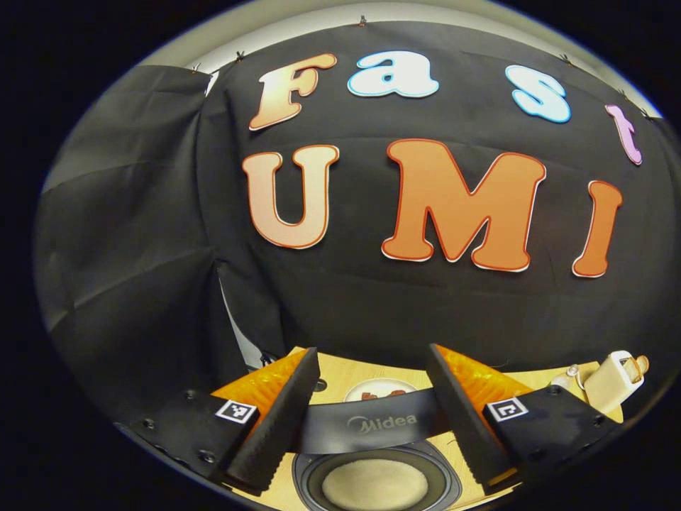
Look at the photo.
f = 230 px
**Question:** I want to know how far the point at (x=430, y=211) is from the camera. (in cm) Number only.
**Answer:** 45.5

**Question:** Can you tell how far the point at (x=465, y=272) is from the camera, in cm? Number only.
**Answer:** 47.1

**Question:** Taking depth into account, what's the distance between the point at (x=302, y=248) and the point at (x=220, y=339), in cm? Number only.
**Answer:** 68.3

